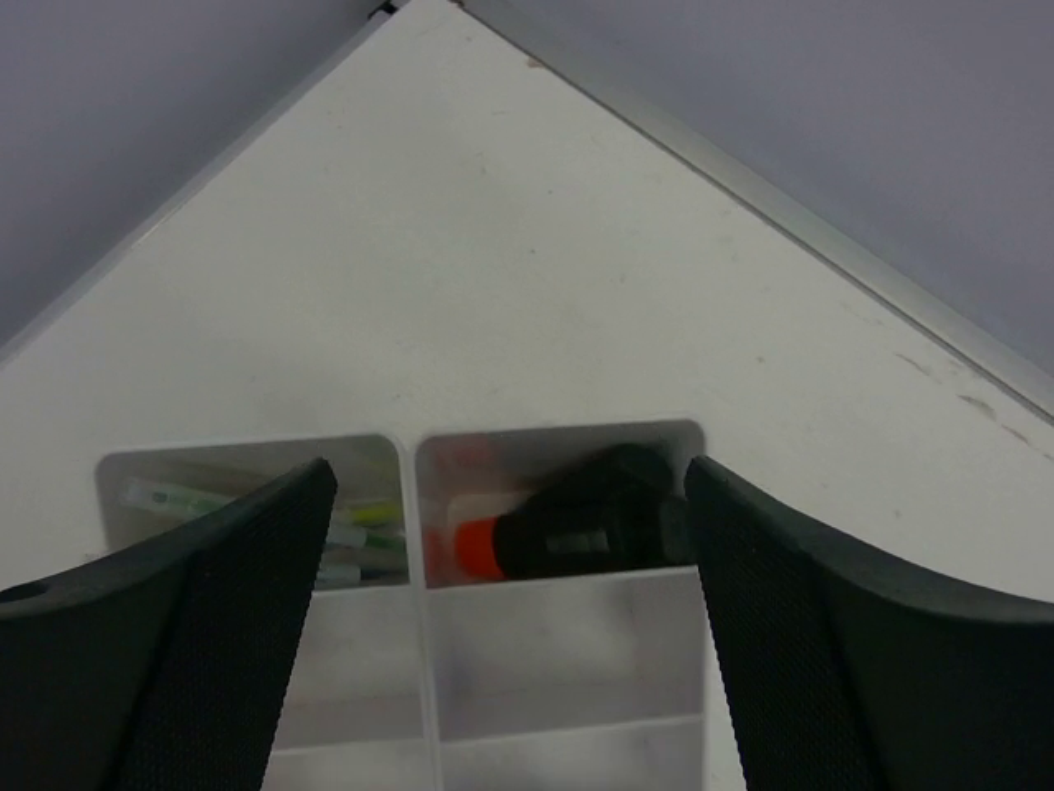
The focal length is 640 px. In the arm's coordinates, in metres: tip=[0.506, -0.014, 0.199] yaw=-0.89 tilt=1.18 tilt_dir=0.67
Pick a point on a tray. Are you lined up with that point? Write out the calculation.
Tray: at (559, 651)
Going straight down, the gripper lands at: (500, 560)
Gap right in the image: about 0.029 m
Gap up in the image: about -0.038 m
Image right, in the arm's axes = (cos(yaw), sin(yaw)) = (cos(-0.89), sin(-0.89)) = (0.629, -0.777)
Image up, in the arm's axes = (-sin(yaw), cos(yaw)) = (0.777, 0.629)
Move = gap right * image right + gap up * image up = 0.029 * (0.629, -0.777) + (-0.038) * (0.777, 0.629) = (-0.011, -0.046) m
Target = tip + move = (0.506, -0.014) + (-0.011, -0.046) = (0.495, -0.060) m
Distance to move = sqrt((-0.011)^2 + (-0.046)^2) = 0.047 m
Lined up (within 0.02 m)? 0.047 >= 0.02, so no
